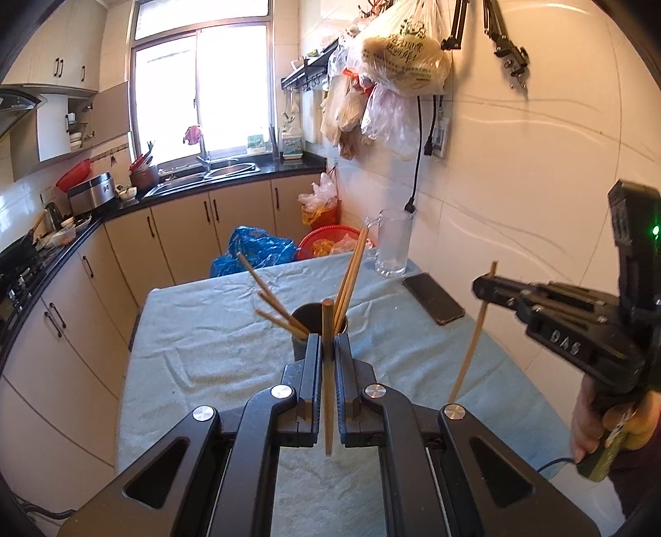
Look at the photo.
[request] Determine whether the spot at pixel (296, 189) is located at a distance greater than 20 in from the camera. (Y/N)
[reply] Y.
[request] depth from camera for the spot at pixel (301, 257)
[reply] 35.8 in.
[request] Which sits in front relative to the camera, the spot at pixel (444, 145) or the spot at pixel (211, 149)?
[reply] The spot at pixel (444, 145).
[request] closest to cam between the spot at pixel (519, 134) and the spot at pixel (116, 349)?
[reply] The spot at pixel (519, 134).
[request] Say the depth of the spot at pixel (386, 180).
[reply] 35.6 in.
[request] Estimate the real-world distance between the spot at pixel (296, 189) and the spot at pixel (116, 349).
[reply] 56.3 in.
